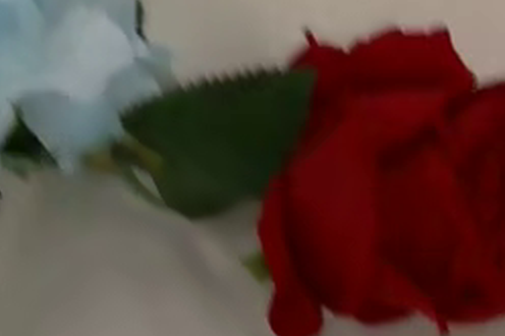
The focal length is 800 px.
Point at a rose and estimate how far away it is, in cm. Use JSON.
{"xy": [398, 178], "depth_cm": 19.1}
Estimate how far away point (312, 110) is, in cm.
20.3
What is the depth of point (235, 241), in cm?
27.3
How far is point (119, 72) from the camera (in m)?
0.222
